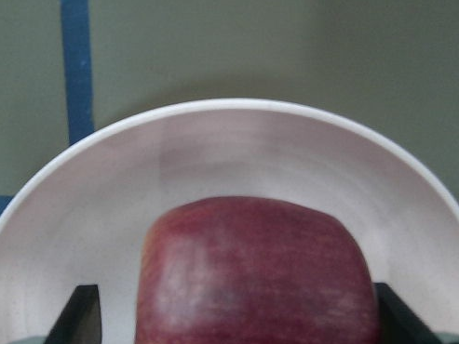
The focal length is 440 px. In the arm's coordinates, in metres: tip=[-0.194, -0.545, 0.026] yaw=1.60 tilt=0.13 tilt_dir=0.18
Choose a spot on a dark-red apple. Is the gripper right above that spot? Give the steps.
Dark-red apple: at (258, 317)
Where the gripper would land: (225, 260)
Error right in the image ≈ 0.004 m
Error up in the image ≈ 0.026 m, ignoring height (the point only appears below the landing spot because of the viewpoint)
Image right, in the arm's axes = (cos(yaw), sin(yaw)) = (cos(1.60), sin(1.60)) = (-0.029, 1.000)
Image up, in the arm's axes = (-sin(yaw), cos(yaw)) = (-1.000, -0.029)
Move = error right * image right + error up * image up = 0.004 * (-0.029, 1.000) + 0.026 * (-1.000, -0.029) = (-0.026, 0.003) m
New position = tip + move = (-0.194, -0.545) + (-0.026, 0.003) = (-0.220, -0.542) m
Distance to move = sqrt((-0.026)^2 + 0.003^2) = 0.026 m
Lined up (within 0.02 m)? 0.026 >= 0.02, so no
